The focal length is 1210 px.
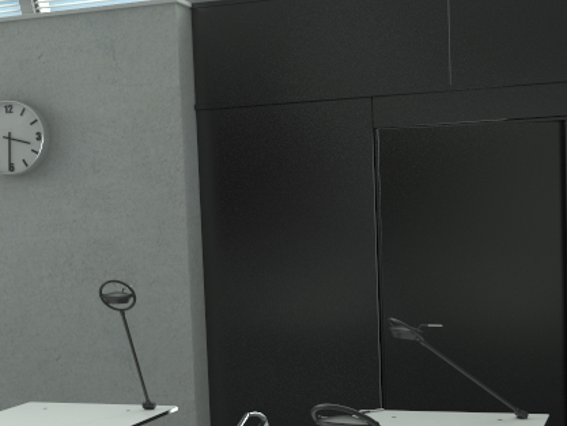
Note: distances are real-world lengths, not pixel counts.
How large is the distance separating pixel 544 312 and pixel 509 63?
122 cm

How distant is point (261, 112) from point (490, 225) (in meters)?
1.32

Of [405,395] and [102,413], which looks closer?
[102,413]

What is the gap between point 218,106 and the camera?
6.44 meters

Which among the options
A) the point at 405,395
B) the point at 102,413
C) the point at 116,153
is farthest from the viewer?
the point at 116,153

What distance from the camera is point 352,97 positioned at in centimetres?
624

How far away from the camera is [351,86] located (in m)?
6.24

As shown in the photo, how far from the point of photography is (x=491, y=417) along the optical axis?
14.5ft

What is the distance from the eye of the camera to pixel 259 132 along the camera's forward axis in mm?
6403

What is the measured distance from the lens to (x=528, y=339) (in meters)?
6.03

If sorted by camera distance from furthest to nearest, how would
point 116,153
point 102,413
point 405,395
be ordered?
point 116,153
point 405,395
point 102,413

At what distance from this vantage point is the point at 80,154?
646cm

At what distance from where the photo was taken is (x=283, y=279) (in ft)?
20.9

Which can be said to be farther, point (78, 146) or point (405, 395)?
point (78, 146)

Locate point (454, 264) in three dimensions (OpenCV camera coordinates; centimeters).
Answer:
(83, 26, 600)

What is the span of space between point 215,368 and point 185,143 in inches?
48.0

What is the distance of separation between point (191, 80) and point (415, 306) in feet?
5.55

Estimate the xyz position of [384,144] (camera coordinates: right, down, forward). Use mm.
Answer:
(482, -325, 5980)

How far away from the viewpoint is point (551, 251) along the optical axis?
19.8ft

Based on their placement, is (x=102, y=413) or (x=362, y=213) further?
(x=362, y=213)

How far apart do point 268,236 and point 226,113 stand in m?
0.69

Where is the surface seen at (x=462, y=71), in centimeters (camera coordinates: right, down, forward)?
(87, -68, 609)

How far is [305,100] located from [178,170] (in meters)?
0.74
